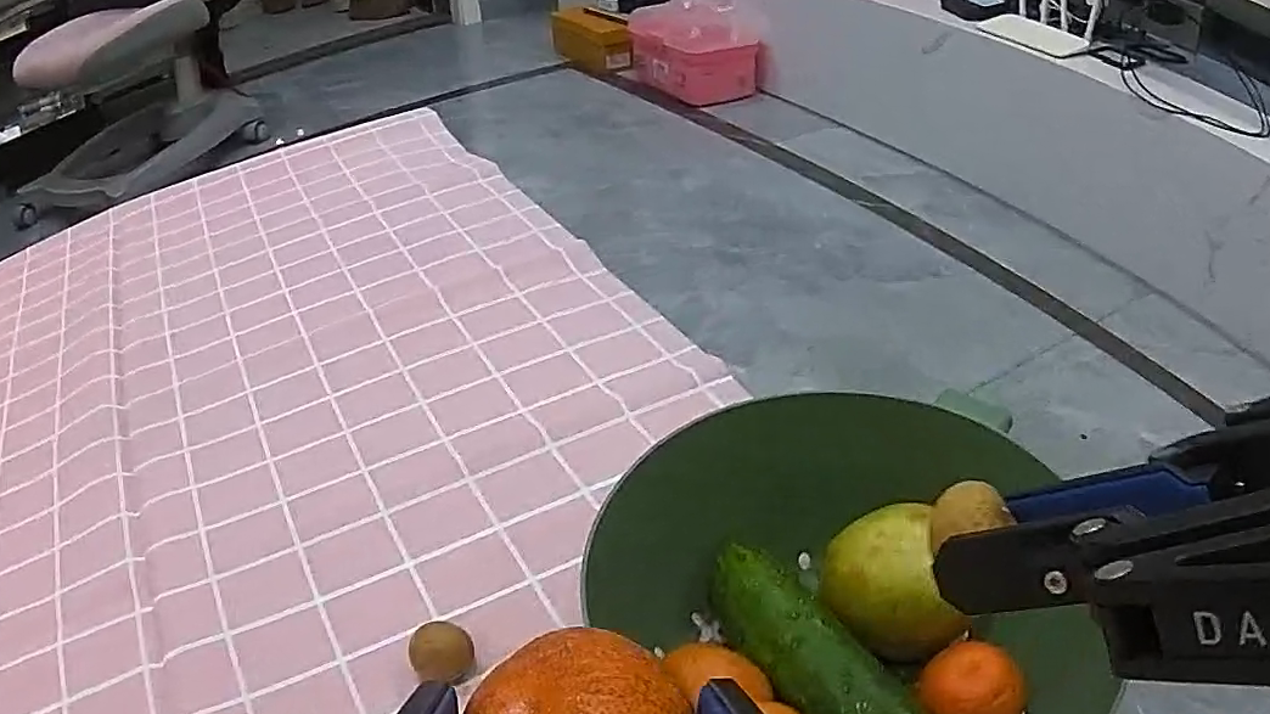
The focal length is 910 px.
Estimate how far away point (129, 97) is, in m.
2.185
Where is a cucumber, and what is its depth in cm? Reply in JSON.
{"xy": [809, 648], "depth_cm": 32.2}
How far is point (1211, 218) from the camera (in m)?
1.137
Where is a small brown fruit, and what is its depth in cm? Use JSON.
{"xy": [440, 651], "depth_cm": 36.6}
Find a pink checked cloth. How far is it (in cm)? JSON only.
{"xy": [195, 405], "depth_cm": 54.1}
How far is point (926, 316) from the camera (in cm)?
126.5
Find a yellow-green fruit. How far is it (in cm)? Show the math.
Pixel: (876, 582)
Edges: (864, 514), (911, 662)
Span in the image = sqrt((911 - 864)**2 + (662 - 514)**2) = 155 px
True span ~ 6.2 cm
Depth = focal length * true span / span in the image = 910 * 6.2 / 155 = 36.4 cm
